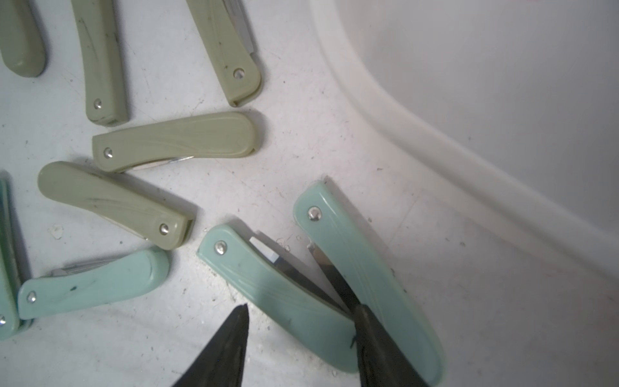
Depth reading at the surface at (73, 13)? around 13.9 centimeters
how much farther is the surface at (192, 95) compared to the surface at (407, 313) around 2.8 centimeters
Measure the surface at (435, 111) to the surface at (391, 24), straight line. around 4.6 centimeters
